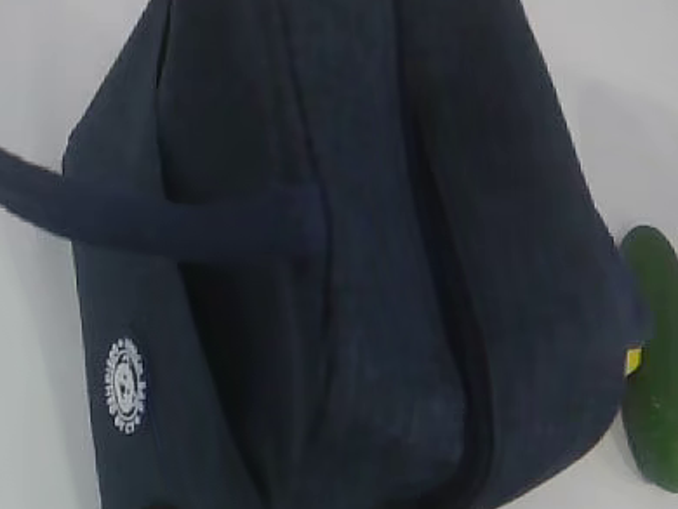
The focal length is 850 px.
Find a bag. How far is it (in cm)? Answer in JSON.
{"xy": [358, 301], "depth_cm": 20.7}
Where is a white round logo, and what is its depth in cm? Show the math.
Position in the image: (124, 362)
Endpoints: (125, 337), (125, 433)
Size in the image = 433 - 337 = 96 px
Physical size ~ 3.5 cm
Depth = focal length * physical size / size in the image = 850 * 3.5 / 96 = 31.0 cm
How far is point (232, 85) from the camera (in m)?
0.241
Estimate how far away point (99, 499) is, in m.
0.349
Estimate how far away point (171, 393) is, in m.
0.276
